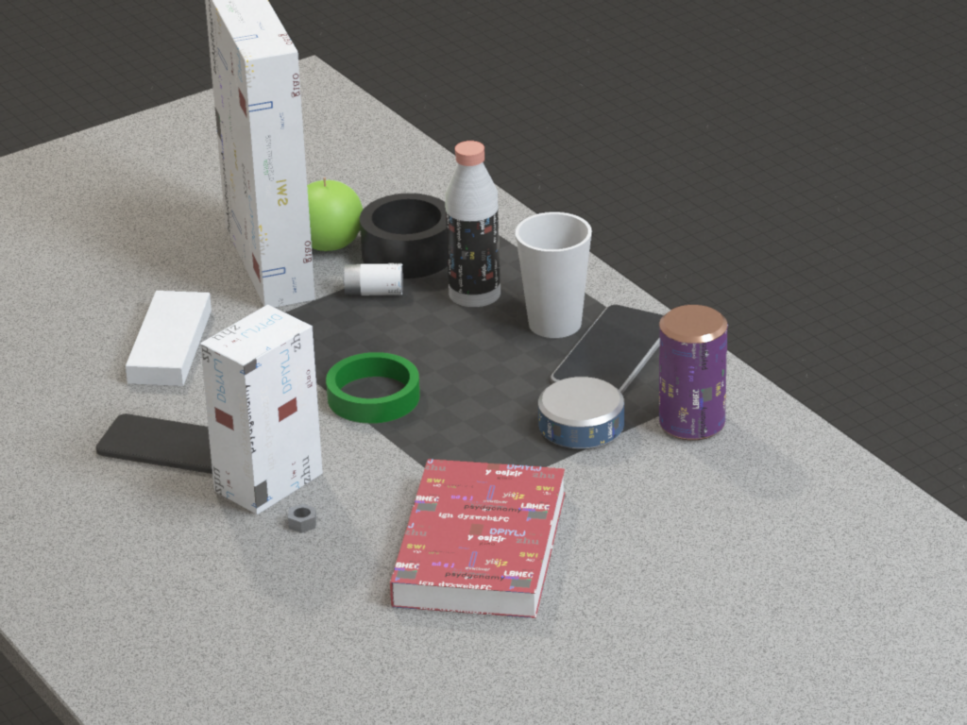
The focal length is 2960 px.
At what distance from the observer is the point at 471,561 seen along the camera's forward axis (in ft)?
8.945

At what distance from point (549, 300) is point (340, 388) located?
0.235m

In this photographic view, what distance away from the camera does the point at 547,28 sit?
515.2 cm

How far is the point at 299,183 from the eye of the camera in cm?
308.6

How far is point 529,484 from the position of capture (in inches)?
111.20

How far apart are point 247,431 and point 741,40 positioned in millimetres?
2474

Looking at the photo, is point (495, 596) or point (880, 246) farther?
point (880, 246)

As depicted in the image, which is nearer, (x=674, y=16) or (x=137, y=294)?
(x=137, y=294)

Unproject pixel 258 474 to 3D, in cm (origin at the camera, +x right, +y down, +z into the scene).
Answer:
(-21.5, 10.7, 282.4)

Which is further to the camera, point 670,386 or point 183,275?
point 183,275

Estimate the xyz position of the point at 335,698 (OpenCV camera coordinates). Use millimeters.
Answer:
(-130, 296, 2613)

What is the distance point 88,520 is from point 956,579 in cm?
82.4

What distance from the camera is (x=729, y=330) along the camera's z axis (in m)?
4.325

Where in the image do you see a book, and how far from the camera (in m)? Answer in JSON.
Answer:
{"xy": [479, 539], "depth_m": 2.754}

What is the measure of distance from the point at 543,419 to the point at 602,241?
1.646 metres

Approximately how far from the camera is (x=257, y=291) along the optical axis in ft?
10.436

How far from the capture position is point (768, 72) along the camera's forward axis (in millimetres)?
4994

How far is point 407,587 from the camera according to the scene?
8.879 ft
